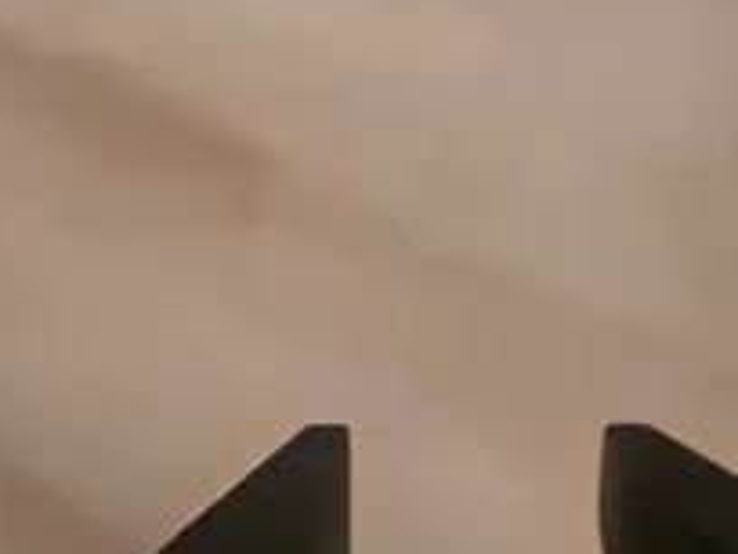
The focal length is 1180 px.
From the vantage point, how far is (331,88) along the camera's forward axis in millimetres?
289

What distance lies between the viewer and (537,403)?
0.28 meters

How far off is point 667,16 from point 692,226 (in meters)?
0.05

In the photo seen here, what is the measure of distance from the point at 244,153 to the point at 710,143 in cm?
11.7

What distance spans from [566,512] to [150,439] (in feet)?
0.40

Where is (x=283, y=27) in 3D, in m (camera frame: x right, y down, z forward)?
(-0.021, -0.062, 0.290)

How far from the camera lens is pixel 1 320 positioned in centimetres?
35.1

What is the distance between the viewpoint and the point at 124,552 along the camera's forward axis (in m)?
0.35

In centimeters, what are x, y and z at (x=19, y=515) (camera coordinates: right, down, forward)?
(-10.8, 7.4, 36.5)

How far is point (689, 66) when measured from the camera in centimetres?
25.1

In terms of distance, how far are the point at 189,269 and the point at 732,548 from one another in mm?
250

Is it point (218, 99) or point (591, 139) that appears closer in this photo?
point (591, 139)

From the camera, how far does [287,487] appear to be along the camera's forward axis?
0.09 m

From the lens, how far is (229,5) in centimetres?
29.6

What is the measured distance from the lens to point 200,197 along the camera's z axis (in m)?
0.31

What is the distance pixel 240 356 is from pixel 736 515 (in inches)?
9.42

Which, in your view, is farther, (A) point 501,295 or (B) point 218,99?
(B) point 218,99

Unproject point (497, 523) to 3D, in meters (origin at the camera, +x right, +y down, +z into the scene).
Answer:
(0.032, 0.062, 0.294)

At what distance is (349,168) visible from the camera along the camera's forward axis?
291mm
